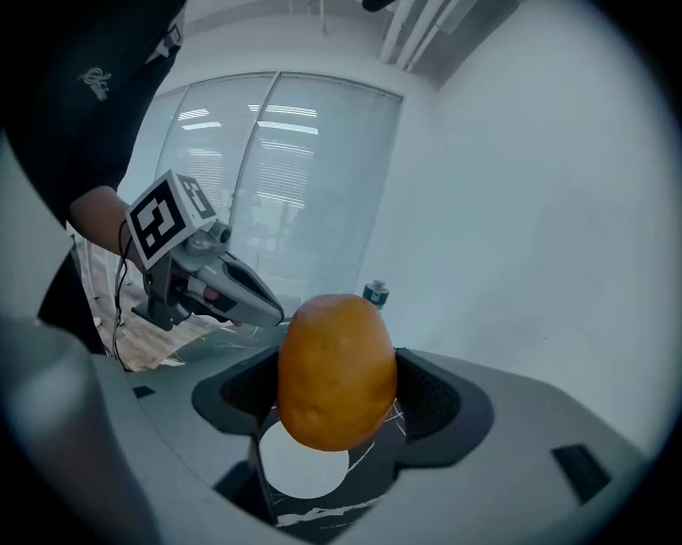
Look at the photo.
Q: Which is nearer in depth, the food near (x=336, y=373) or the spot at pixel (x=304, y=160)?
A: the food near (x=336, y=373)
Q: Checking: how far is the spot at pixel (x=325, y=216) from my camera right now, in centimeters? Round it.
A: 114 cm
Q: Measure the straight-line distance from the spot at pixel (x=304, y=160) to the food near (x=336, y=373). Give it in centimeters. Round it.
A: 131 cm
